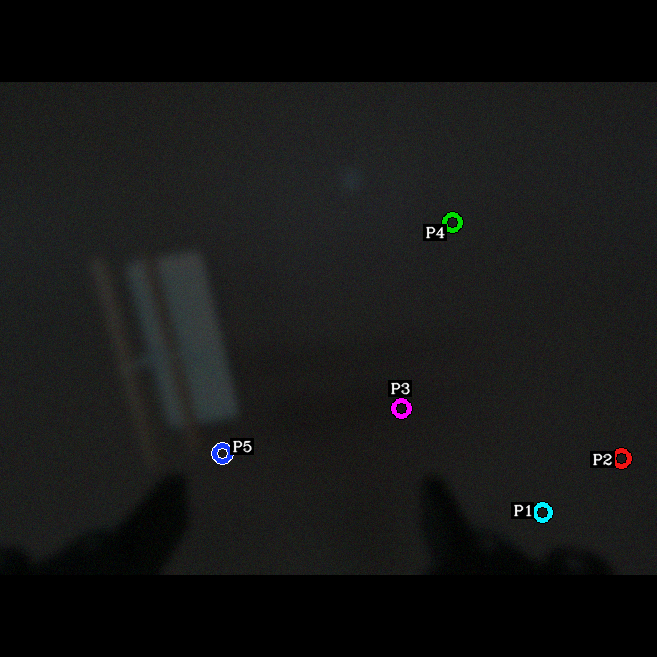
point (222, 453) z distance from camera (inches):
23.2
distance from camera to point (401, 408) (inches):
22.5
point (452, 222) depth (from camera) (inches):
20.5
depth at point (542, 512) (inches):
23.6
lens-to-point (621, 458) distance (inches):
22.8
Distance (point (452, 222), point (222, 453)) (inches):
18.2
